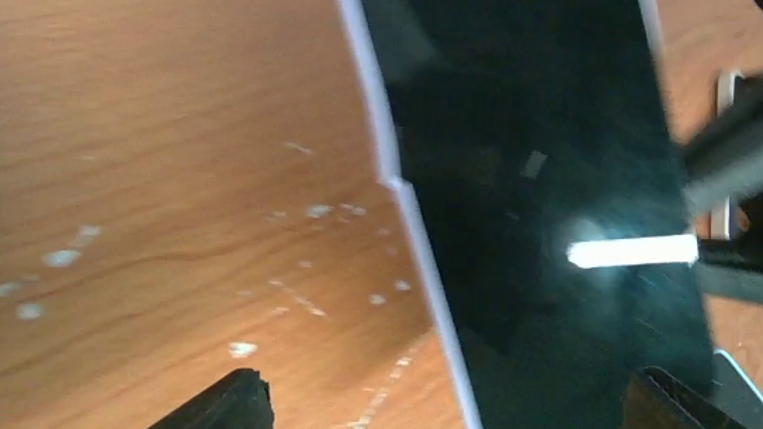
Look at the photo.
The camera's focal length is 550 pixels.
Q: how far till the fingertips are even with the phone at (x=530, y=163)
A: 5.6 cm
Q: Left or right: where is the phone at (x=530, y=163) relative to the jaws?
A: right
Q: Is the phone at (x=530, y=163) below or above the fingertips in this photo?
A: above
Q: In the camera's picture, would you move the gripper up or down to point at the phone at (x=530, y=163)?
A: up
